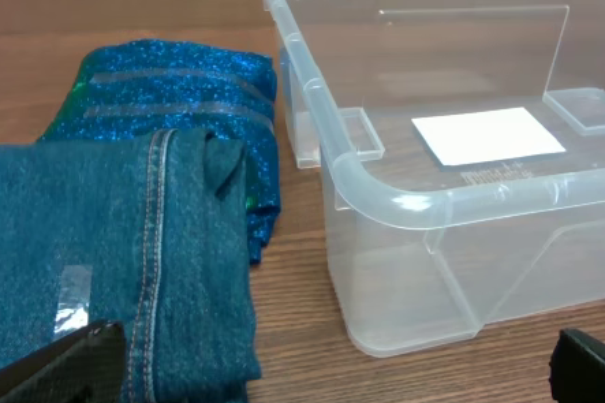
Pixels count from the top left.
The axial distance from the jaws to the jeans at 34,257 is ten centimetres.
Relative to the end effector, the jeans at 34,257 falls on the left.
